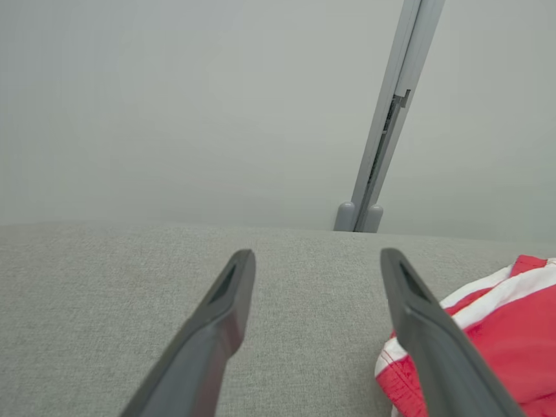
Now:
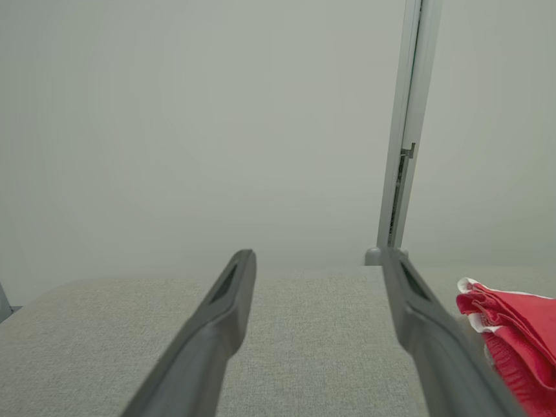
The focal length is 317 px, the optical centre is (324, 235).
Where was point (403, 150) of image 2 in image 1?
[396, 97]
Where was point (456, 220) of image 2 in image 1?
[437, 181]
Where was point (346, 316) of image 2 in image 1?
[327, 304]
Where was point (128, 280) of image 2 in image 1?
[57, 236]
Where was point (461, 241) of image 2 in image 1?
[437, 202]
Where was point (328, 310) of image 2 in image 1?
[306, 295]
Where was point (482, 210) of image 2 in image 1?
[465, 173]
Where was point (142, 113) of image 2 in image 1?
[74, 6]
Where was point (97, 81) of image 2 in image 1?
out of view
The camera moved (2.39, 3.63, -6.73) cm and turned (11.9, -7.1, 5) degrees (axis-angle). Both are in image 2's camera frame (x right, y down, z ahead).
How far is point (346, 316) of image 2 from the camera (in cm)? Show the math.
Same point in image 1: (327, 304)
Lens distortion: small
Corrected for the turn = (327, 304) rotated by (-11.9, 7.1, -5) degrees = (378, 376)
Shift in y = 376 - 316 = 60 px
Pixels from centre = 376 - 235 = 141 px
Depth = (focal length * move down - pixels from centre * move ahead) / shift = (317 * 3.63 - 141 * (-6.73)) / 60 = (1150.71 - (-948.93)) / 60 = 2099.64 / 60 = 35.0 cm
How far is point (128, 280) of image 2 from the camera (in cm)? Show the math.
Same point in image 1: (57, 236)
Lens distortion: too large to triangulate
Estimated depth ~ 43.1 cm
